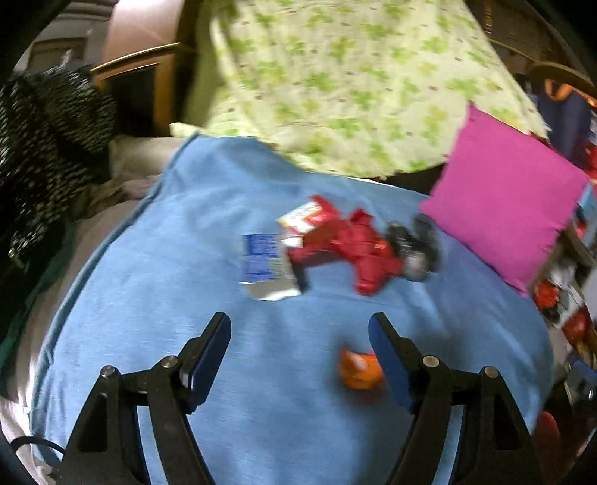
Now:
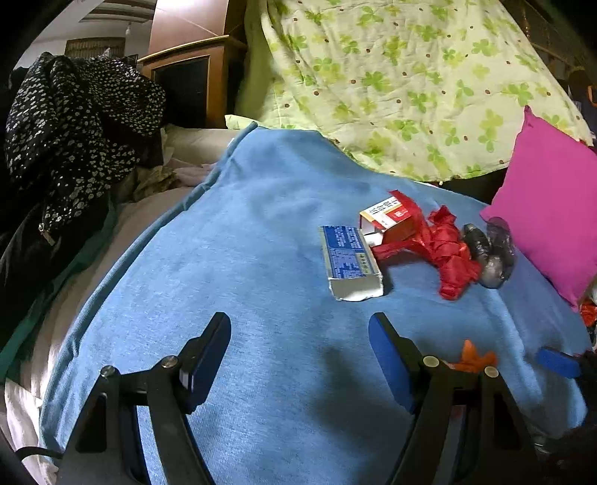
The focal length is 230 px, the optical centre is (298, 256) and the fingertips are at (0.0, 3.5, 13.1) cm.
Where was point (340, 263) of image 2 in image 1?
[253, 269]
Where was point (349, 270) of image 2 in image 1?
[261, 275]
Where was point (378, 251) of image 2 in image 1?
[294, 254]
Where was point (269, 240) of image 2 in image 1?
[201, 250]
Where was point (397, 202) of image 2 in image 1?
[317, 206]
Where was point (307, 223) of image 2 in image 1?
[236, 231]
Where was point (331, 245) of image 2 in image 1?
[247, 253]
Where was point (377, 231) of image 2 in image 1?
[294, 235]
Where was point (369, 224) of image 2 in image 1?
[285, 229]
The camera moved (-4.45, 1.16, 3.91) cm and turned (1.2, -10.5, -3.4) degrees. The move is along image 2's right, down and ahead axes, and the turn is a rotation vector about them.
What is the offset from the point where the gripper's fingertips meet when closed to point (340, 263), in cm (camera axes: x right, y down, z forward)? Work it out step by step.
In image 1: (253, 269)
Lens distortion: small
Without the rotation = (253, 269) rotated by (-1.2, 10.5, 3.4) degrees = (295, 272)
Disparity in x = 295 − 340 = -45 px
Pixels from centre = 295 − 298 = -3 px
Depth = (focal length × move right − pixels from centre × move ahead) ÷ disparity = (230 × (-4.45) − (-3) × 3.91) ÷ (-45) = (-1023.5 − (-11.73)) ÷ (-45) = -1011.77 ÷ (-45) = 22.5 cm
Right of the camera = (x − centre x) × depth ÷ focal length = (340 − 298) × 22.5 ÷ 230 = 4.1 cm
Down from the camera = (y − centre y) × depth ÷ focal length = (263 − 256) × 22.5 ÷ 230 = 0.7 cm
From the fingertips = (right, down, depth) − fingertips = (4.1, 0.7, 22.5) − (0.0, 3.5, 13.1) = (4.1, -2.8, 9.4) cm
Would the fingertips close on that exact spot? no
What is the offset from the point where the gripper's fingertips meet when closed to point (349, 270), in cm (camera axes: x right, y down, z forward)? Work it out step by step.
In image 1: (261, 275)
Lens distortion: small
Without the rotation = (261, 275) rotated by (-1.2, 10.5, 3.4) degrees = (302, 279)
Disparity in x = 302 − 349 = -47 px
Pixels from centre = 302 − 298 = 4 px
Depth = (focal length × move right − pixels from centre × move ahead) ÷ disparity = (230 × (-4.45) − 4 × 3.91) ÷ (-47) = (-1023.5 − 15.64) ÷ (-47) = -1039.14 ÷ (-47) = 22.1 cm
Right of the camera = (x − centre x) × depth ÷ focal length = (349 − 298) × 22.1 ÷ 230 = 4.9 cm
Down from the camera = (y − centre y) × depth ÷ focal length = (270 − 256) × 22.1 ÷ 230 = 1.3 cm
From the fingertips = (right, down, depth) − fingertips = (4.9, 1.3, 22.1) − (0.0, 3.5, 13.1) = (4.9, -2.2, 9.0) cm
Would the fingertips close on that exact spot? no
